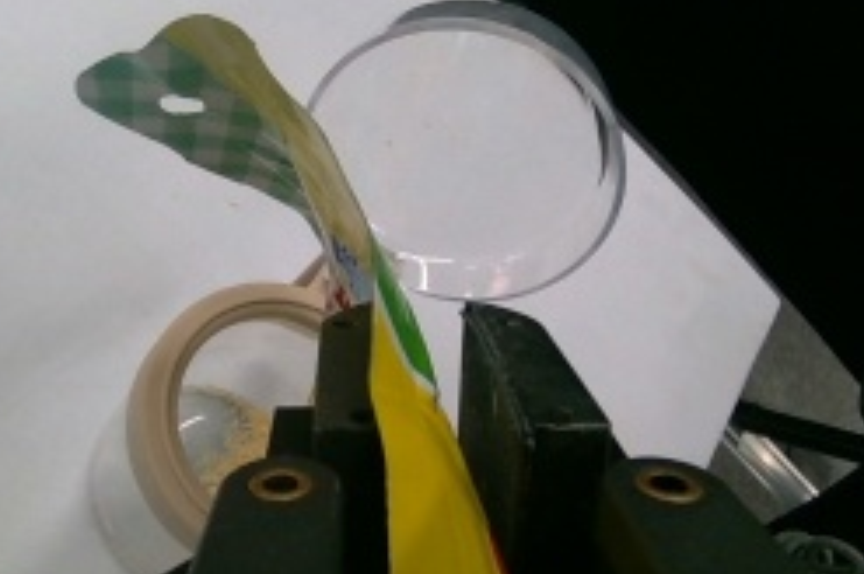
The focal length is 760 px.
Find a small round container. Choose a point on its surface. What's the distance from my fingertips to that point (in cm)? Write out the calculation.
Where the fingertips would meet: pixel (417, 370), depth ≈ 11.2 cm
Small round container: pixel (466, 117), depth ≈ 18.3 cm
Forward = object depth - fingertip depth = 18.3 - 11.2 = 7.1 cm
Right of the fingertips ≈ 1.8 cm
Down from the fingertips ≈ -6.0 cm
Total distance = √(forward² + right² + down²) = √(7.1² + 1.8² + (-6.0)²) = 9.5 cm
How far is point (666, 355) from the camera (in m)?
0.409
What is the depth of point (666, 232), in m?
0.445
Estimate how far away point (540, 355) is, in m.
0.094
